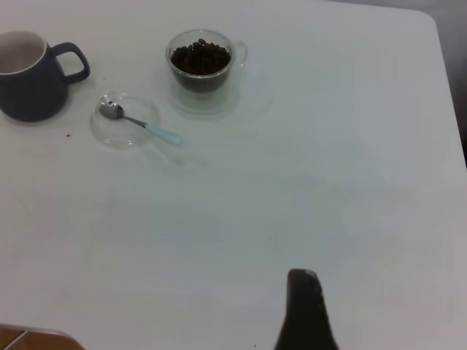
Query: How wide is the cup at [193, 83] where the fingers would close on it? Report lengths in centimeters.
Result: About 8.4 cm across.
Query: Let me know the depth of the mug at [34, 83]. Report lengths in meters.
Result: Depth: 0.524 m.
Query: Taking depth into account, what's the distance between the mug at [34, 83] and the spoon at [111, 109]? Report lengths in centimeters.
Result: Approximately 9.7 cm.
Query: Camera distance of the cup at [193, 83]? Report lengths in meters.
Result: Estimated at 0.547 m.
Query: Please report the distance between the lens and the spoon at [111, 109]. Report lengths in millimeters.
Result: Its depth is about 584 mm.
